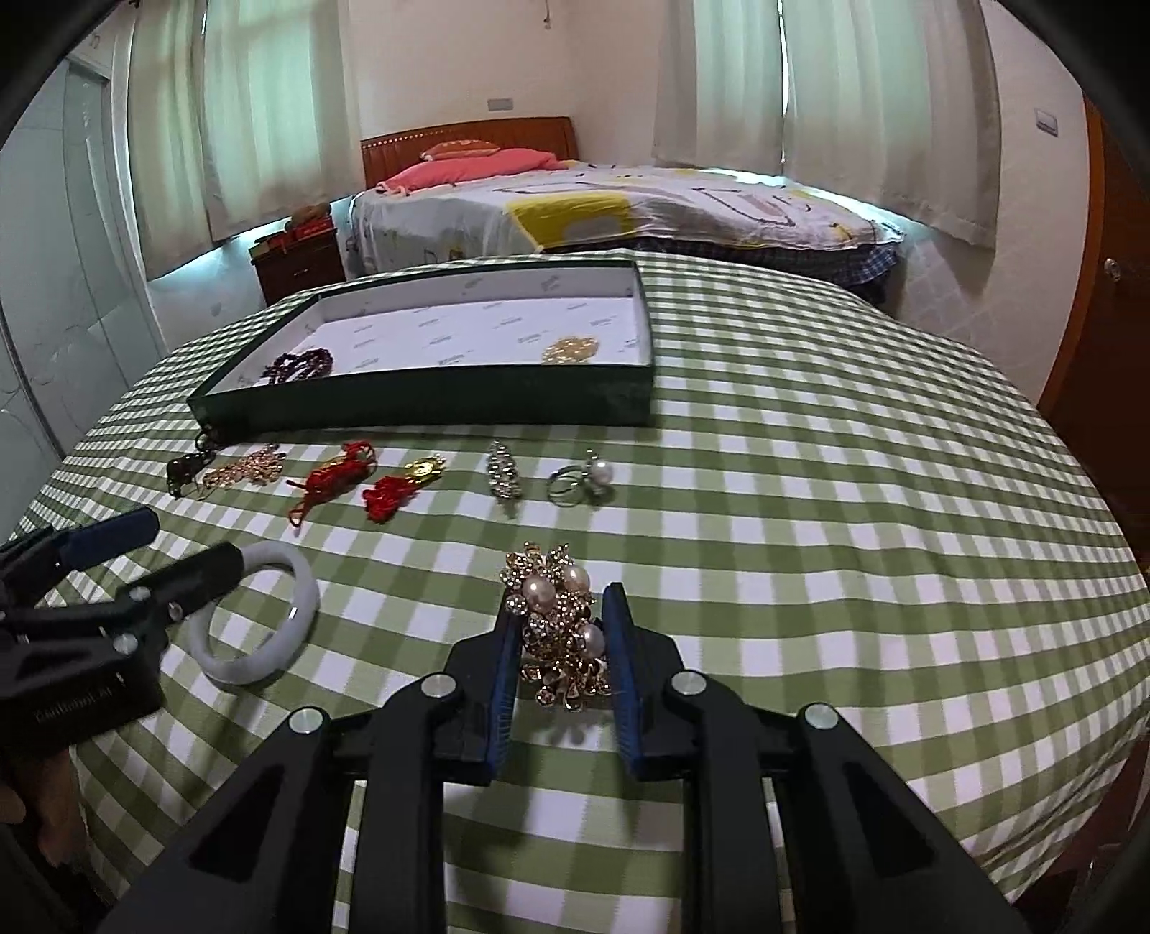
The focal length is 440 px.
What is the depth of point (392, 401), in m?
0.228
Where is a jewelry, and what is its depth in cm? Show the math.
Position in the image: (568, 348)
Edge pixels: (545, 350), (597, 350)
Apparent size = 597 - 545 = 52 px
Actual size ≈ 3.2 cm
Distance from the camera = focal length × actual size / apparent size = 440 × 3.2 / 52 = 27.1 cm
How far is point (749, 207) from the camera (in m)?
0.830
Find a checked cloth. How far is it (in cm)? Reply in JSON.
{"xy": [844, 516], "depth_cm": 17.0}
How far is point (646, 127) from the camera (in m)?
1.757
